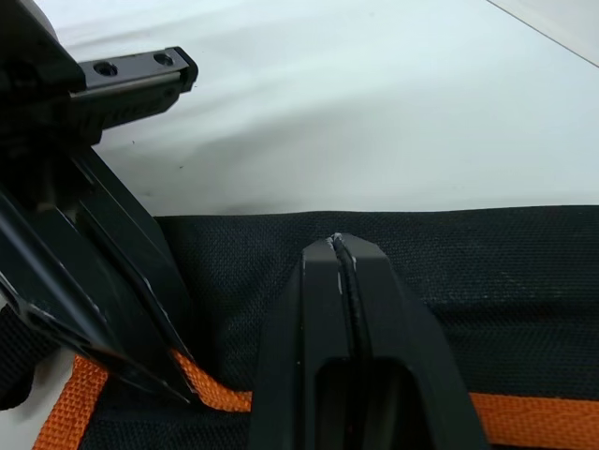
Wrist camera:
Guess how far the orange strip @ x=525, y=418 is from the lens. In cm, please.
7.8 cm.

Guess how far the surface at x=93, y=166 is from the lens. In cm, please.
9.7 cm.

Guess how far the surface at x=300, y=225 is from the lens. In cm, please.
11.2 cm.

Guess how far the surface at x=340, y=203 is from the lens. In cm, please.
13.5 cm.

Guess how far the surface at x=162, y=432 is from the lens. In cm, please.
8.1 cm.

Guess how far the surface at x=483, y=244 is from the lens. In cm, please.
10.3 cm.

